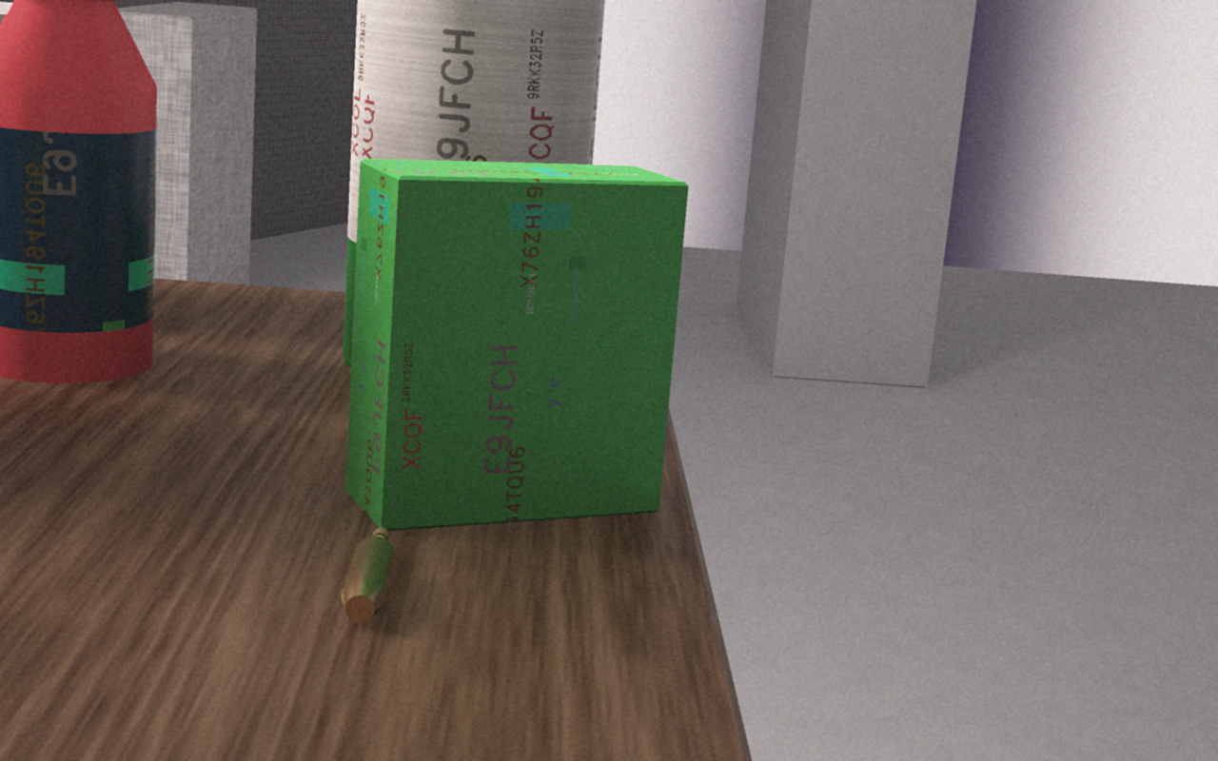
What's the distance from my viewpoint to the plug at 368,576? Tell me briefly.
About 334 mm from the camera.
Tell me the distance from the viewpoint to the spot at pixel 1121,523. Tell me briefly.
That's 2583 mm.
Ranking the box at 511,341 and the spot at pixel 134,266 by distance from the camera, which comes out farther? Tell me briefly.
The spot at pixel 134,266, I'd say.
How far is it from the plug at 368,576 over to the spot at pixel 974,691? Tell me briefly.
Estimated: 1677 mm.
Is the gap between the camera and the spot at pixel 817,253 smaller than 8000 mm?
yes
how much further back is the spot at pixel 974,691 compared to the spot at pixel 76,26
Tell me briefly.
Depth difference is 1442 mm.
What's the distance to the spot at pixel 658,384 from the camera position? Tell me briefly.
It's 406 mm away.
